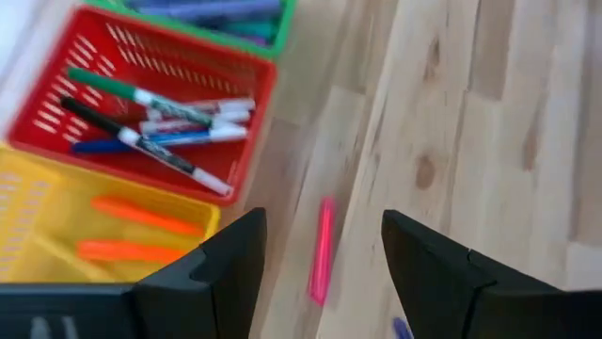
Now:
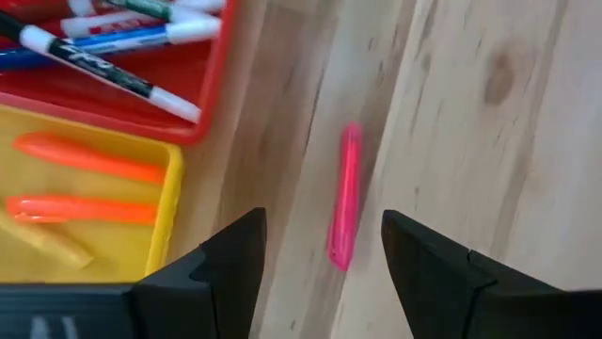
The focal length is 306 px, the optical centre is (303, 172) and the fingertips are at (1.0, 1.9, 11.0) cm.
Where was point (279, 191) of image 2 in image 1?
[275, 247]
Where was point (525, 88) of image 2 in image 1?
[442, 180]
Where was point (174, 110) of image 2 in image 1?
[210, 184]
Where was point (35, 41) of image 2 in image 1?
[128, 138]
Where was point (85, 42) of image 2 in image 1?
[156, 139]
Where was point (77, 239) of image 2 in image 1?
[124, 274]
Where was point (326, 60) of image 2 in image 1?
[311, 156]
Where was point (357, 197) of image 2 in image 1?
[330, 251]
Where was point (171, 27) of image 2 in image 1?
[213, 131]
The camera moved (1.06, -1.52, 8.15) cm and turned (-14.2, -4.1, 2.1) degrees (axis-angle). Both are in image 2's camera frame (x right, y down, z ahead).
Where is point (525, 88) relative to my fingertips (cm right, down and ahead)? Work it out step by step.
In image 1: (442, 180)
Lens distortion: small
Corrected for the turn = (442, 180) rotated by (14.2, 4.1, -2.1) degrees = (473, 96)
Parallax in x = 473 - 525 = -52 px
Pixels from centre = 473 - 303 = 170 px
Depth = (focal length * move right - pixels from centre * move ahead) / parallax = (306 * 1.06 - 170 * 8.15) / (-52) = (324.36 - 1385.5) / (-52) = -1061.14 / (-52) = 20.4 cm
Right of the camera ≈ 15.1 cm
Down from the camera ≈ -5.6 cm
Offset = (right, down, depth) - fingertips = (15.1, -5.6, 20.4) - (1.0, 1.9, 11.0) = (14.1, -7.5, 9.4) cm
Between the fingers? no
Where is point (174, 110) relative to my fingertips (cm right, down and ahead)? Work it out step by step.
In image 1: (210, 184)
Lens distortion: small
Corrected for the turn = (210, 184) rotated by (14.2, 4.1, -2.1) degrees = (231, 111)
Parallax in x = 231 - 174 = 57 px
Pixels from centre = 231 - 303 = -72 px
Depth = (focal length * move right - pixels from centre * move ahead) / parallax = (306 * 1.06 - (-72) * 8.15) / 57 = (324.36 - (-586.8)) / 57 = 911.16 / 57 = 16.0 cm
Right of the camera = (x - centre x) * depth / focal length = (174 - 303) * 16.0 / 306 = -6.7 cm
Down from the camera = (y - centre y) * depth / focal length = (110 - 172) * 16.0 / 306 = -3.2 cm
Offset = (right, down, depth) - fingertips = (-6.7, -3.2, 16.0) - (1.0, 1.9, 11.0) = (-7.7, -5.1, 5.0) cm
Between the fingers? no
